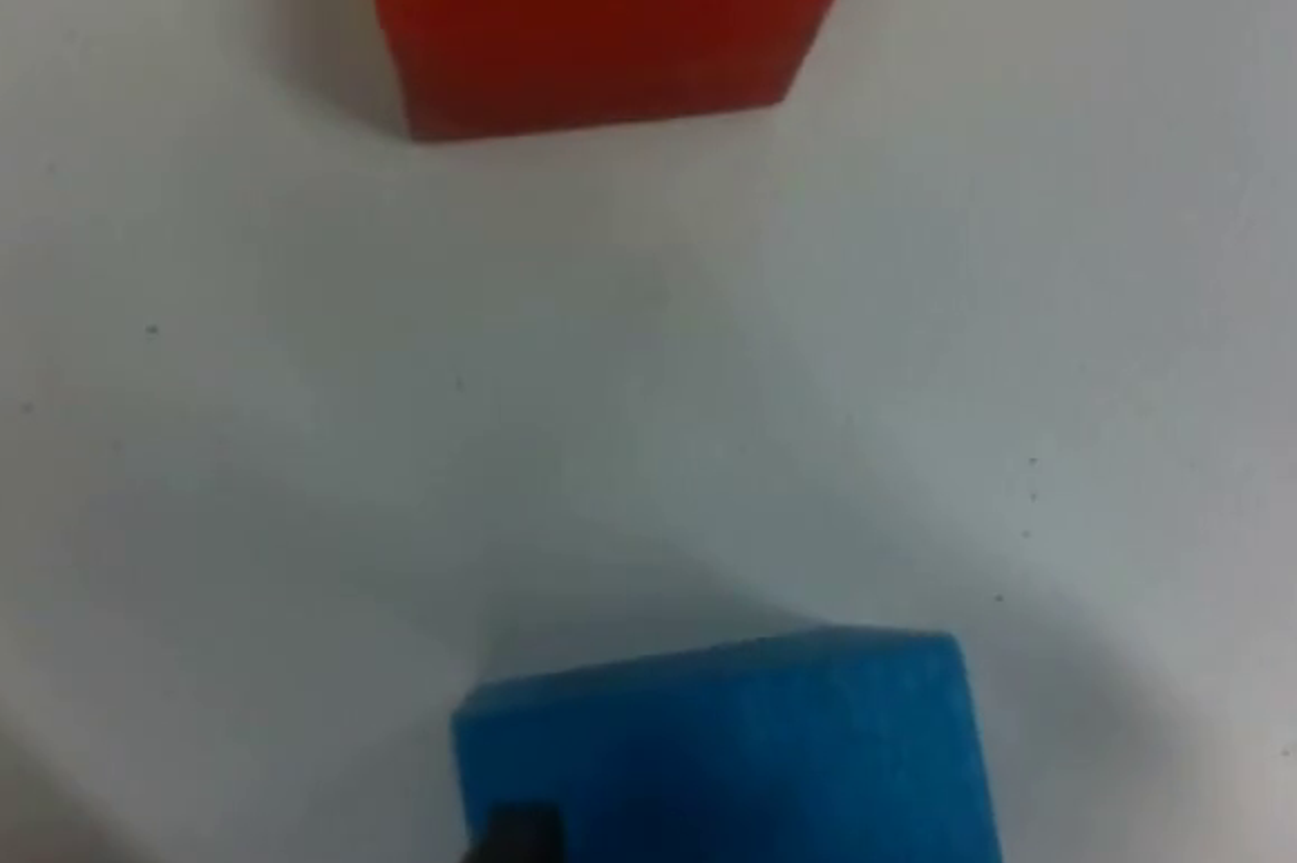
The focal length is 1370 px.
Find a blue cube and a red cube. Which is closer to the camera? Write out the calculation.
Blue cube: at (772, 817), depth ~ 12.0 cm
Red cube: at (591, 36), depth ~ 15.0 cm
Depths: 12.0 < 15.0
Closer to the camera: blue cube
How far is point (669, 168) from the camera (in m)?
0.17
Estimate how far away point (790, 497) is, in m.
0.17
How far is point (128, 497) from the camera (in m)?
0.17
